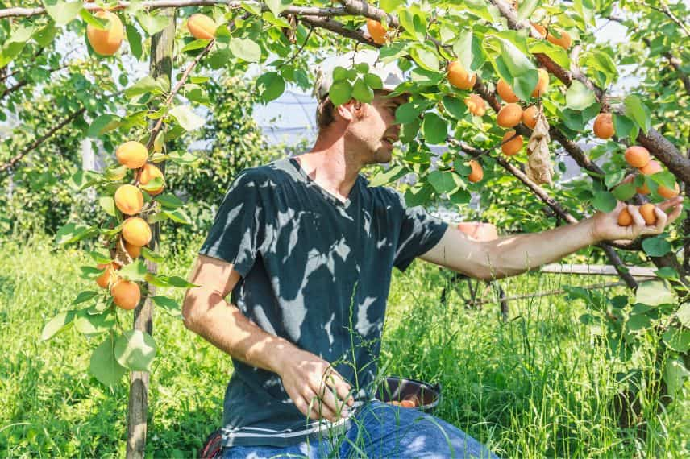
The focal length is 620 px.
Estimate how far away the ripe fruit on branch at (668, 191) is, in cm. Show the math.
Edge pixels: (657, 191), (680, 191)
True size ≈ 5.3 cm
Size in the image = 680 − 657 = 23 px
Distance = focal length × true size ÷ size in the image = 620 × 5.3 ÷ 23 = 142.9 cm
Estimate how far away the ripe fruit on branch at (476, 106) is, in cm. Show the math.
Edge pixels: (475, 94), (475, 116)
True size ≈ 5.4 cm
Size in the image = 116 − 94 = 22 px
Distance = focal length × true size ÷ size in the image = 620 × 5.4 ÷ 22 = 152.2 cm
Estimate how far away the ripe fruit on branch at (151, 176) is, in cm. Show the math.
Edge pixels: (151, 163), (151, 195)
True size ≈ 5.6 cm
Size in the image = 195 − 163 = 32 px
Distance = focal length × true size ÷ size in the image = 620 × 5.6 ÷ 32 = 108.5 cm
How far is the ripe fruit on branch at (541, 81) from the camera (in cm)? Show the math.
Edge pixels: (544, 68), (537, 97)
True size ≈ 6.3 cm
Size in the image = √((544 − 537)² + (97 − 68)²) = 30 px
Distance = focal length × true size ÷ size in the image = 620 × 6.3 ÷ 30 = 130.2 cm
